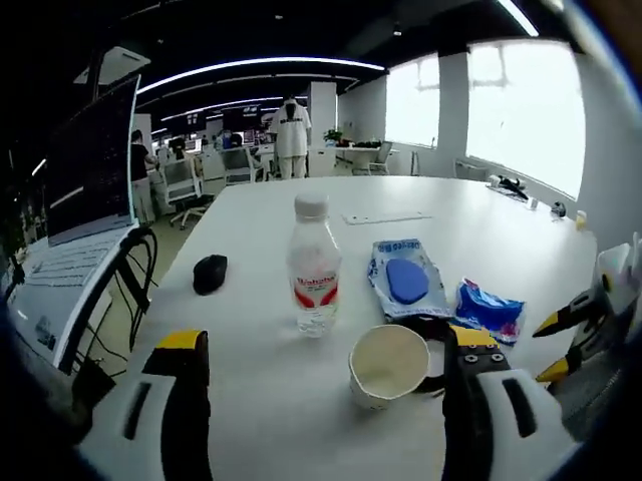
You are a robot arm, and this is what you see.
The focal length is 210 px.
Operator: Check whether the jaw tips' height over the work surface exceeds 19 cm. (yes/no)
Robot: No
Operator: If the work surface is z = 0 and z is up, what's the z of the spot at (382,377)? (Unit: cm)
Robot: 0.0 cm
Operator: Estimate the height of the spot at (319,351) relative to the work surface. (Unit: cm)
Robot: 0.0 cm
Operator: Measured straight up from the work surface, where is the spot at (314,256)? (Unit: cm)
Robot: 12.8 cm
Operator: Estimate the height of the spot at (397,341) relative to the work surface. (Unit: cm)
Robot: 6.7 cm
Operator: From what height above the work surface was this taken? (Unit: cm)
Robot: 23.7 cm
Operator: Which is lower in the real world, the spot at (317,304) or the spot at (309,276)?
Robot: The spot at (317,304)
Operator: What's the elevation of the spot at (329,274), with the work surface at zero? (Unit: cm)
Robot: 10.7 cm
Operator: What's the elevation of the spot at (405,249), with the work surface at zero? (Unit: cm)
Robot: 2.2 cm
